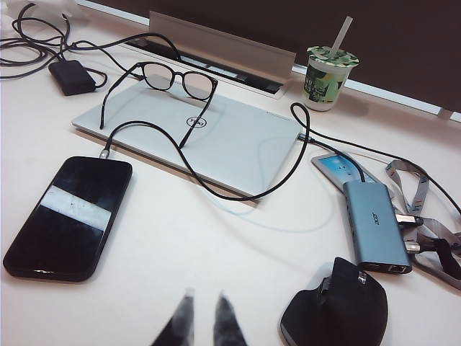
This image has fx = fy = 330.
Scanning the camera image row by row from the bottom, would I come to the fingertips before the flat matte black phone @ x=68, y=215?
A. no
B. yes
B. yes
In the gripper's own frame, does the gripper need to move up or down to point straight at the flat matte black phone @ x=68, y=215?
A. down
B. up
A. down
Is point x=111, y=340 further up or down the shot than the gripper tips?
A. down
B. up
A. down
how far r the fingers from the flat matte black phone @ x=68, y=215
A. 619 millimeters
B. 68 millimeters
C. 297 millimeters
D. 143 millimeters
C. 297 millimeters
